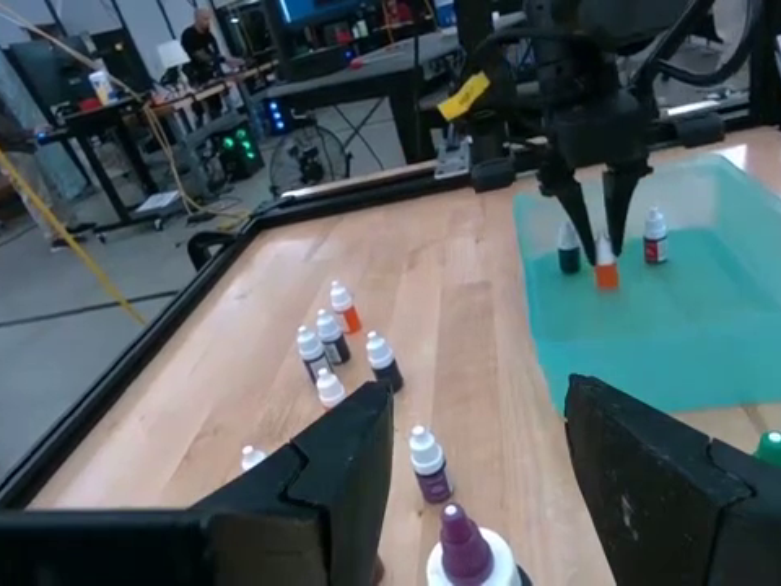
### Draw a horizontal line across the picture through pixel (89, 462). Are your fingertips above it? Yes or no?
Yes

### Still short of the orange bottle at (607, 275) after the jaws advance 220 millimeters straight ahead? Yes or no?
Yes

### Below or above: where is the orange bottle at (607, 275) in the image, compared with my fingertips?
Above

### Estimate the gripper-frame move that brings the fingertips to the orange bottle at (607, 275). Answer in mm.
138 millimeters right, 75 millimeters down, 317 millimeters forward

